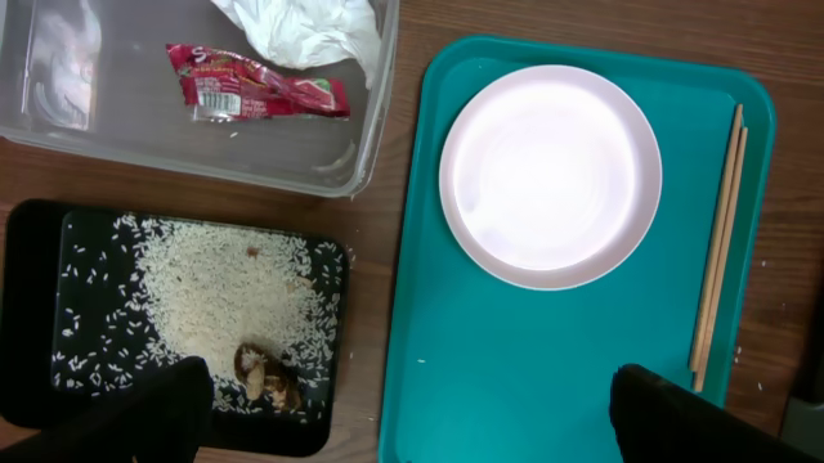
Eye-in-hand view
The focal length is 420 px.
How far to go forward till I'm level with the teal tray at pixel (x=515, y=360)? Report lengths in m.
Around 0.219 meters forward.
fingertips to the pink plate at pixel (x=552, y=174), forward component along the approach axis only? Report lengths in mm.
281 millimeters forward.
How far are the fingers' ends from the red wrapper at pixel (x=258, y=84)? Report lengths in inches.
I'd put it at 11.8 inches.
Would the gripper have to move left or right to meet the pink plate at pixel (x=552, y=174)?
From what I can see, right.
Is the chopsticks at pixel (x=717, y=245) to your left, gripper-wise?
No.
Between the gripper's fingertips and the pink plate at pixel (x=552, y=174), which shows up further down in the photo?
The gripper's fingertips are further down in the photo.
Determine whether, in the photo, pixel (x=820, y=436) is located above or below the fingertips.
In the photo, pixel (x=820, y=436) is below the fingertips.
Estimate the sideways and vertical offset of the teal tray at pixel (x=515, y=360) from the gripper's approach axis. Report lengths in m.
To line the gripper up with the teal tray at pixel (x=515, y=360) in its own frame, it should move 0.094 meters right and 0.199 meters down.
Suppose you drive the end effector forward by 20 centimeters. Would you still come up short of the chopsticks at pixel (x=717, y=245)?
Yes.
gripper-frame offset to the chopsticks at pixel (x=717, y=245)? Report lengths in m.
It's 0.274 meters right, 0.101 meters down and 0.259 meters forward in the gripper's frame.
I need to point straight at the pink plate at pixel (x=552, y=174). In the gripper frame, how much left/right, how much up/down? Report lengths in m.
The in-plane displacement from the gripper axis to the pink plate at pixel (x=552, y=174) amounts to 0.123 meters right and 0.043 meters down.
